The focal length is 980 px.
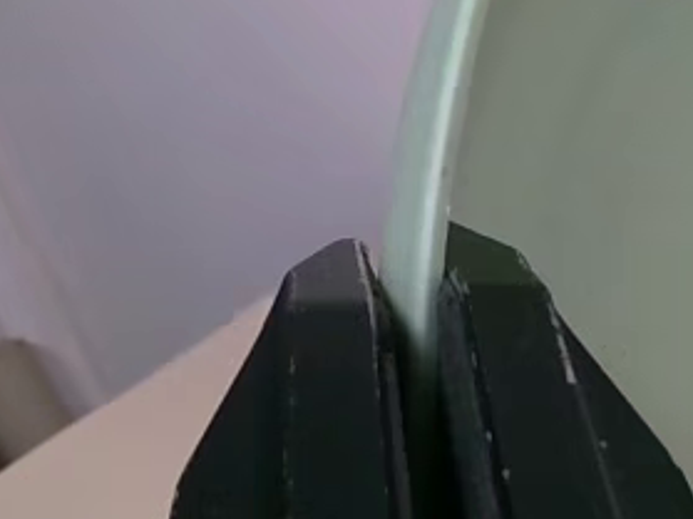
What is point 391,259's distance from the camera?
0.267 feet

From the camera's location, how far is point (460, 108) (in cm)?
8.1

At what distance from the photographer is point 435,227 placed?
0.08m

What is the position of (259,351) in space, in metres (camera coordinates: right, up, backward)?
(-0.006, -0.007, -0.073)

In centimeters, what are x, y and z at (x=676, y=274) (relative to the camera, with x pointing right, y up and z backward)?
(4.3, -0.2, -13.2)

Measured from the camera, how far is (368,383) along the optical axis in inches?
2.70

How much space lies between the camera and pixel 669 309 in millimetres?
131

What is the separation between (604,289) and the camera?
0.409ft

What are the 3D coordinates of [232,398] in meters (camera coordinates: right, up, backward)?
(-0.008, -0.010, -0.070)

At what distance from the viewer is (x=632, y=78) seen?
12.8 cm

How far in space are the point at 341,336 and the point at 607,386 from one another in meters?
0.02

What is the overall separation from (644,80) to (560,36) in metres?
0.02

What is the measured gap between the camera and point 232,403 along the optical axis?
0.07 metres

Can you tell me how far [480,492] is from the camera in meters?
0.07
